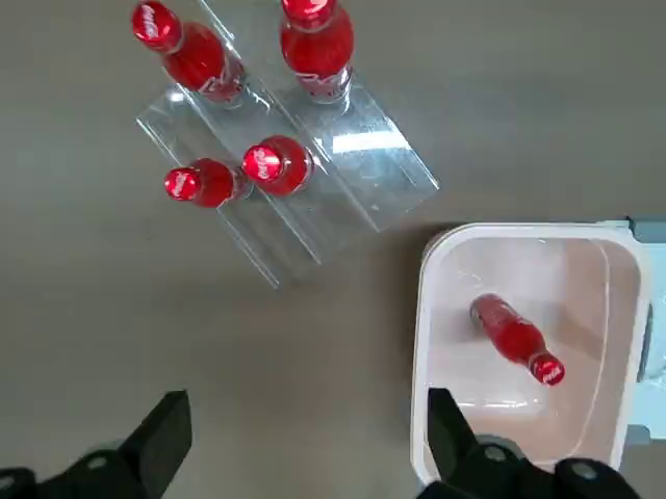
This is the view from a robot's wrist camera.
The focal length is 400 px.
horizontal and vertical fingertip correction for the Coca-Cola bottle at [206, 184] (cm) ... left by 10.6 and up by 9.0
lateral correction for the red bottle at [516, 338] (cm) ... right by 21.2
the Coca-Cola bottle at [206, 184] distance along gripper axis (cm) ... 21.5
forward gap from the fingertips along the gripper's pointing direction to the red bottle at [516, 338] (cm) ... 28.8
